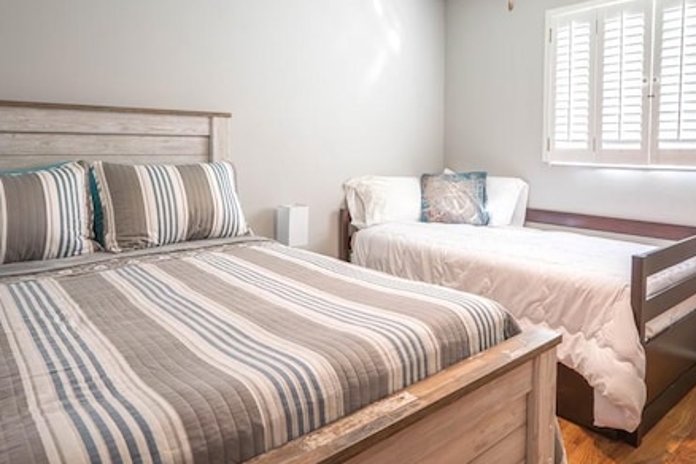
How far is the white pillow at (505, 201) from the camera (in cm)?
333.2
